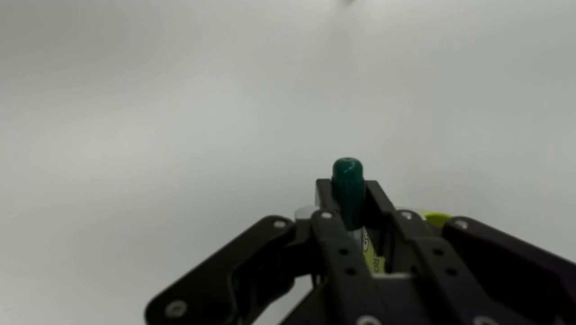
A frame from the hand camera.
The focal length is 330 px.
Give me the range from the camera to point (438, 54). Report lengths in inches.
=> 15.0 in.
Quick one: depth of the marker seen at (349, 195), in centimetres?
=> 15.5 cm.
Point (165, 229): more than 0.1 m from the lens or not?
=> Yep.
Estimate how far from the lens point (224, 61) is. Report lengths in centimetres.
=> 33.2 cm.
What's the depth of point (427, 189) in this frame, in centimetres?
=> 37.1 cm.
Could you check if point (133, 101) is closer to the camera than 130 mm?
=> Nope.
